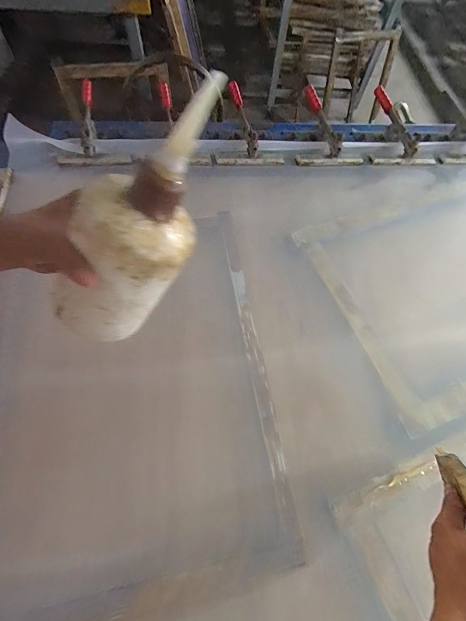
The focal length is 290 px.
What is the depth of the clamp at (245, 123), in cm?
66.9
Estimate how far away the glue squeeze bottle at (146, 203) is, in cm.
25.0
